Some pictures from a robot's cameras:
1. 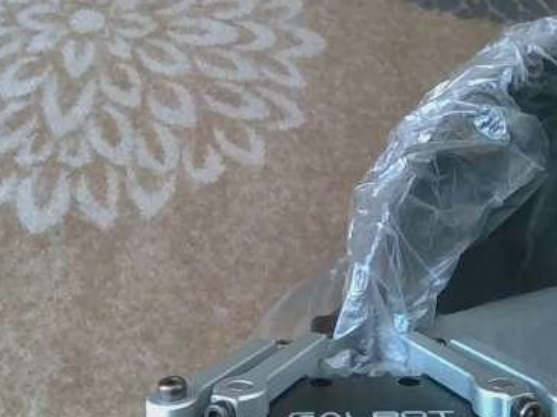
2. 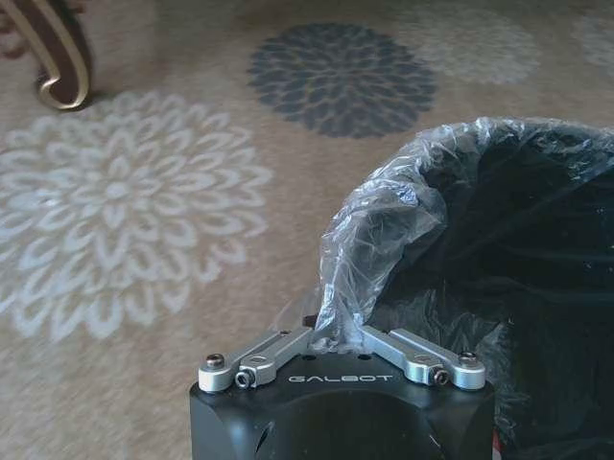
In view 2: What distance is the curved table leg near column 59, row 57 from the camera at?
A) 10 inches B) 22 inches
B)
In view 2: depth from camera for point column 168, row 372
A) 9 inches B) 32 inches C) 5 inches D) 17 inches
D)
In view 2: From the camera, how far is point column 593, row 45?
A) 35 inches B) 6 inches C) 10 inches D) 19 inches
A)
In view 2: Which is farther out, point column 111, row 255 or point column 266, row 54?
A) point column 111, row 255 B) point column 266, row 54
B)
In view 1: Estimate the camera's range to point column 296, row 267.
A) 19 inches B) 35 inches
A)
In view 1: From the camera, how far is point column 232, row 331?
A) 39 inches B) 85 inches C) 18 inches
C)
